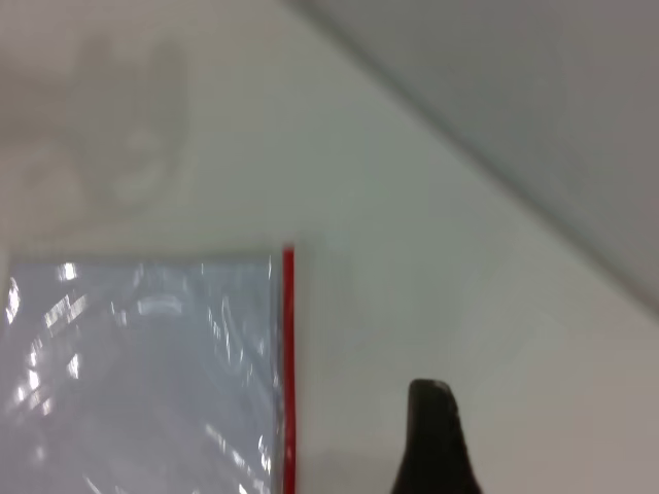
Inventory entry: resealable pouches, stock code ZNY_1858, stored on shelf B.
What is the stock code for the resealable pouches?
ZNY_1858
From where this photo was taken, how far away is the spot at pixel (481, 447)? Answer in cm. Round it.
51 centimeters
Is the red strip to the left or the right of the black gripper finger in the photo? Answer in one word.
Left
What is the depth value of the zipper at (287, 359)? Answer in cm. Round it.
51 centimeters
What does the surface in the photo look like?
It is a plain, pale greyish surface.
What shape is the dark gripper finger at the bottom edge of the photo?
It is a narrow, tapered shape with a blunt tip.
